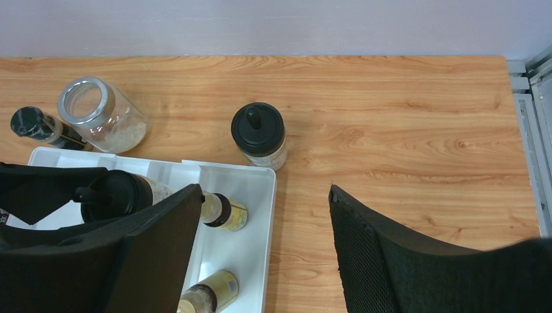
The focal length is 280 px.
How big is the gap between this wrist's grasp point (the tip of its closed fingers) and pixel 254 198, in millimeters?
264

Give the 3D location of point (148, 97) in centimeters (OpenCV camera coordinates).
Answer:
(-21.3, -9.7, 47.3)

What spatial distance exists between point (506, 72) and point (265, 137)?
406mm

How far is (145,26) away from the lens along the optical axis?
16.73 inches

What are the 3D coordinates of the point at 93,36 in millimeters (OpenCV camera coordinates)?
(-295, -193, 454)

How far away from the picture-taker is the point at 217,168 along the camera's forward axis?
0.40 meters

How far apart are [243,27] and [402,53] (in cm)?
25.8

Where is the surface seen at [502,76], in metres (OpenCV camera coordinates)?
(0.356, -0.121, 0.431)

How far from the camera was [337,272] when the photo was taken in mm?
372

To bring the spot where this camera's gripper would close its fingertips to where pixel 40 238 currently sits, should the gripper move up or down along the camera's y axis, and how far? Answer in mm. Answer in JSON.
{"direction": "down", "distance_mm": 34}

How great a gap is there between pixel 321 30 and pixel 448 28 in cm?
17.8

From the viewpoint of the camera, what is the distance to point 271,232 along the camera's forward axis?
0.39 m

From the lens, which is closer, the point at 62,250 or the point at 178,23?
the point at 62,250

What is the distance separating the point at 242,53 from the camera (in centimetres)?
47.6

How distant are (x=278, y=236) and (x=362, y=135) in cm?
19.5

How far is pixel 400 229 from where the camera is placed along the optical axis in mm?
85

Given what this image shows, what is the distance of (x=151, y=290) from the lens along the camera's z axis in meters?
0.09

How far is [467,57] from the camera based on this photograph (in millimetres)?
445

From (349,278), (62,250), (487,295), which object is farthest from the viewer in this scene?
(349,278)

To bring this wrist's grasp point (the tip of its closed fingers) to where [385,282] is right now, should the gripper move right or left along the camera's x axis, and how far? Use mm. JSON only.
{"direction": "right", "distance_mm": 33}

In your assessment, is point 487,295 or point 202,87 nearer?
point 487,295

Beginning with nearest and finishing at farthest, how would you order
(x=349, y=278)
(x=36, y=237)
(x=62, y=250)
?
1. (x=62, y=250)
2. (x=349, y=278)
3. (x=36, y=237)

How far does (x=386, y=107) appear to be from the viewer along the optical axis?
0.43 meters

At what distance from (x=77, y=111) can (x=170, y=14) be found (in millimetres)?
184

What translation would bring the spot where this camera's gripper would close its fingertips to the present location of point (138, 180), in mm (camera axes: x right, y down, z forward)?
(-127, 6, 126)
